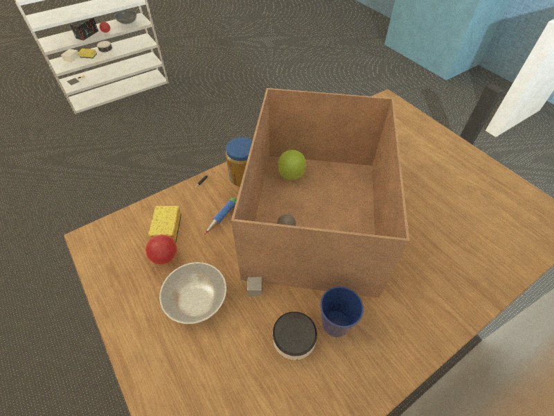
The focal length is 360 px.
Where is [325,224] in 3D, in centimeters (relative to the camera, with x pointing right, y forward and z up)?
(12.0, 87.4, -4.0)

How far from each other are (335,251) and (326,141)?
406 millimetres

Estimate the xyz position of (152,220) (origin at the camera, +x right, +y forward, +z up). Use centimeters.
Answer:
(-29.3, 84.0, -3.0)

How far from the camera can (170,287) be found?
743 millimetres

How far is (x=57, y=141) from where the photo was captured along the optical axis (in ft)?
7.096

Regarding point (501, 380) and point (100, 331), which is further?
point (100, 331)

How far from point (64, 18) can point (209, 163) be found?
3.718ft

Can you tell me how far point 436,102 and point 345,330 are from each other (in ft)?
7.288

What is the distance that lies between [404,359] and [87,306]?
134.6 centimetres

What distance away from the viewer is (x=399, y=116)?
3.754 ft

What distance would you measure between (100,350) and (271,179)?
1027 mm

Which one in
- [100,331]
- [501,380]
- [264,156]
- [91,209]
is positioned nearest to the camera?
[501,380]

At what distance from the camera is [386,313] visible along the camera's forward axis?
0.737 m

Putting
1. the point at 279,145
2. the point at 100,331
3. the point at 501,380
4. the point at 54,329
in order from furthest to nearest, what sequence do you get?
the point at 54,329 → the point at 279,145 → the point at 100,331 → the point at 501,380

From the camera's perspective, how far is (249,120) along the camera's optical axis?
2.292 metres

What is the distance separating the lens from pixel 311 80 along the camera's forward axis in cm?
258.0

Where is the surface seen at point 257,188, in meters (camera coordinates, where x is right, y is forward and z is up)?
(-0.047, 0.851, 0.047)

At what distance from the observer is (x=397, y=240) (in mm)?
589

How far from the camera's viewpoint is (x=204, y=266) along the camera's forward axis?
761 millimetres

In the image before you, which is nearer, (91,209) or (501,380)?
(501,380)

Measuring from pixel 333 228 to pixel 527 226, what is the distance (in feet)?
1.569

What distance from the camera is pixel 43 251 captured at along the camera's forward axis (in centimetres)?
168.3

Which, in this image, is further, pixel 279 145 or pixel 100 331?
pixel 279 145
